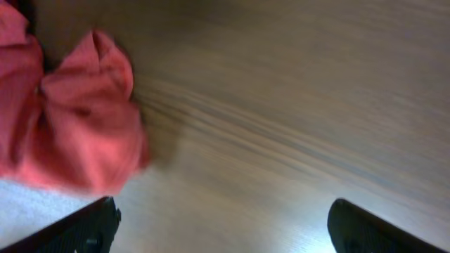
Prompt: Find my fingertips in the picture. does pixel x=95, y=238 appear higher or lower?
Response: In the picture, pixel x=95, y=238 appears lower than the fingertips.

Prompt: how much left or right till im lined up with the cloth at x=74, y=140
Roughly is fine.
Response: I'd say 6 inches to the left.

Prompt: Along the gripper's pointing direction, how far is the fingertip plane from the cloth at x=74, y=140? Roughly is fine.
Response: 5 inches in the pointing direction.

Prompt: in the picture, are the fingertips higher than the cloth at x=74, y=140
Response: No.

